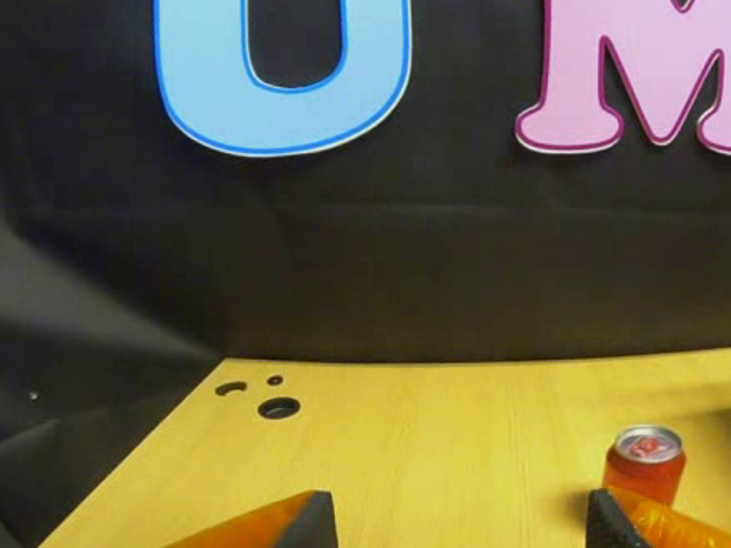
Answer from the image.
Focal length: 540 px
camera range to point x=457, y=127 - 54.4cm
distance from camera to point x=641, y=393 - 57.2cm
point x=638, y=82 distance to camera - 48.5cm
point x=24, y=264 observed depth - 63.3cm
